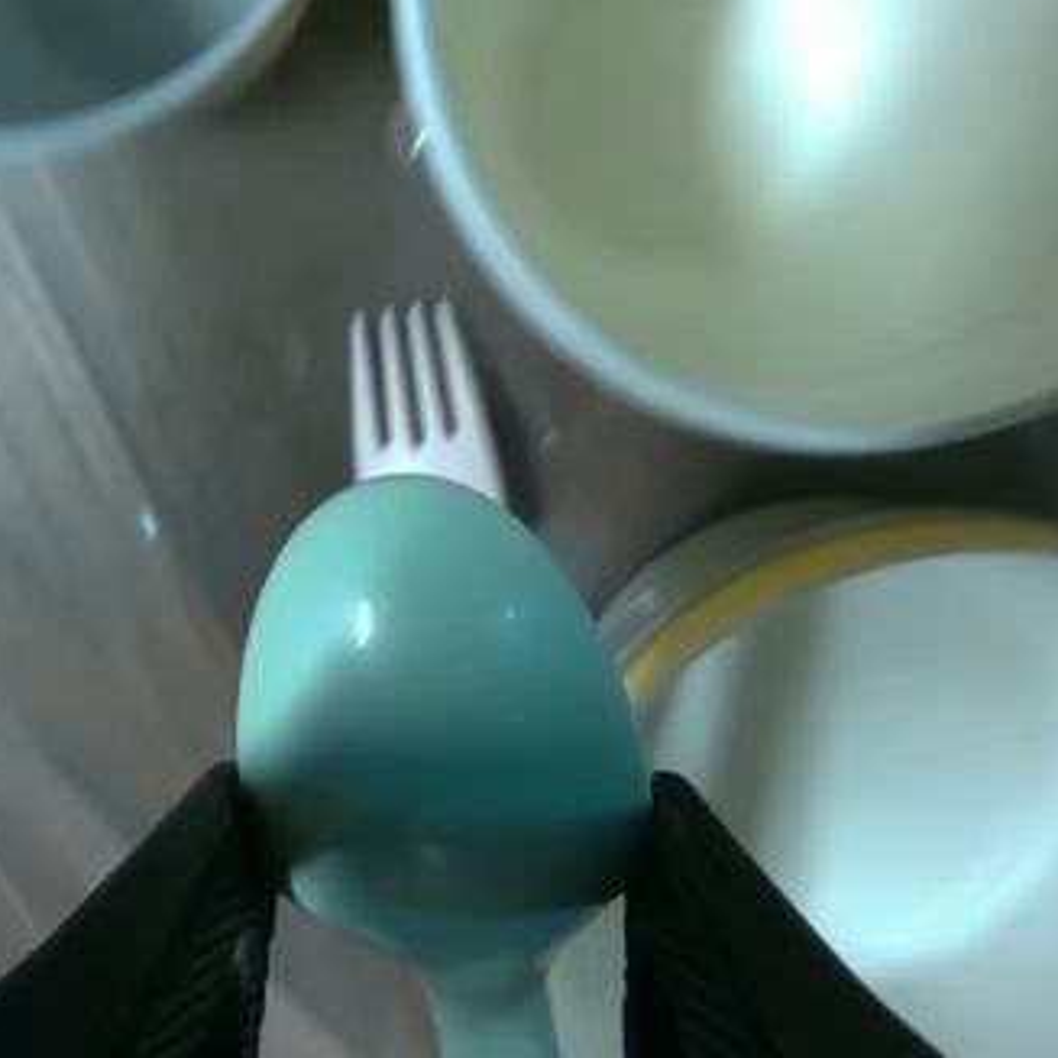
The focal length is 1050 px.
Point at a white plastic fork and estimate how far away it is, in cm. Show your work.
Position in the image: (435, 441)
Edge pixels: (355, 407), (481, 402)
Size in the image = √((481 - 355)² + (407 - 402)²) = 126 px
Actual size ≈ 2.4 cm
Distance = focal length × actual size / size in the image = 1050 × 2.4 / 126 = 20.0 cm
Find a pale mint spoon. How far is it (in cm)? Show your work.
Position in the image: (441, 765)
Edge pixels: (264, 833), (630, 711)
Size in the image = √((630 - 264)² + (833 - 711)²) = 386 px
Actual size ≈ 3.2 cm
Distance = focal length × actual size / size in the image = 1050 × 3.2 / 386 = 8.7 cm
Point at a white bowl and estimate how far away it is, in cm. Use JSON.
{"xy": [875, 147], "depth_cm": 17.8}
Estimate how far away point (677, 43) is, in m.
0.18
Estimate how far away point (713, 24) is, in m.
0.18
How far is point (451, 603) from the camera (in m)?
0.08
